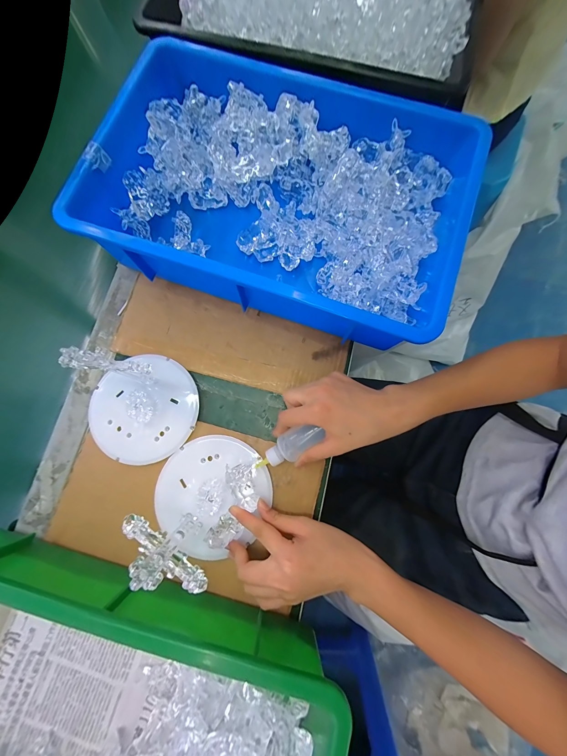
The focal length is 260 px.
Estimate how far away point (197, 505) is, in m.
0.195
